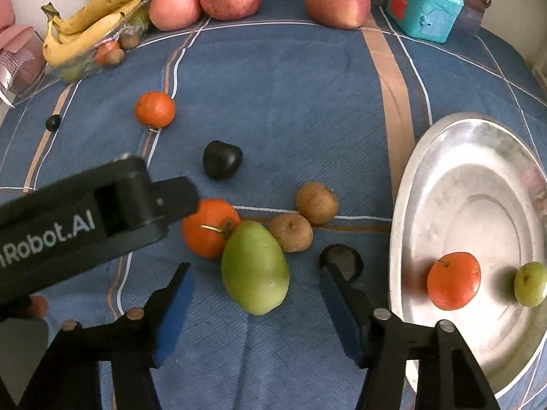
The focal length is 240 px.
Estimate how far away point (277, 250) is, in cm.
12.3
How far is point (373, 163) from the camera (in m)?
0.16
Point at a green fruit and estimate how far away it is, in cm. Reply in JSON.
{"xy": [256, 272], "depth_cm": 11.8}
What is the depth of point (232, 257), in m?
0.12
